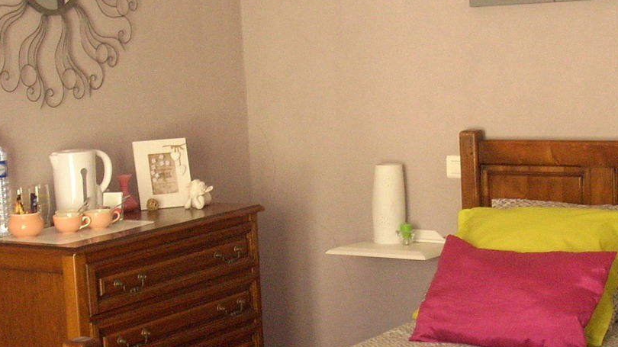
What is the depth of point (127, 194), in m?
4.503
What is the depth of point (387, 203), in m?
4.755
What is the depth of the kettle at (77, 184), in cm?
424.8
